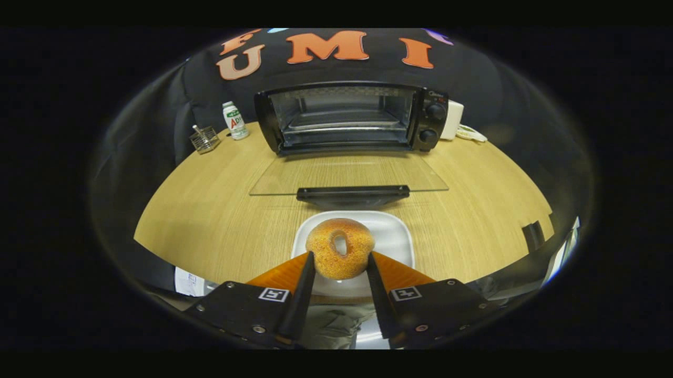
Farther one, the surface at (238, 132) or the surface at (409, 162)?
surface at (238, 132)
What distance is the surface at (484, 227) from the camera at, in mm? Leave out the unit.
210
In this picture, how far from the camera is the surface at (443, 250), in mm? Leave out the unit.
192
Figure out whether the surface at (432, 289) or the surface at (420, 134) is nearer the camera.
surface at (432, 289)
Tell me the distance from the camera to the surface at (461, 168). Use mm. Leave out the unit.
324
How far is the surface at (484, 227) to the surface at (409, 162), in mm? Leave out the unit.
212
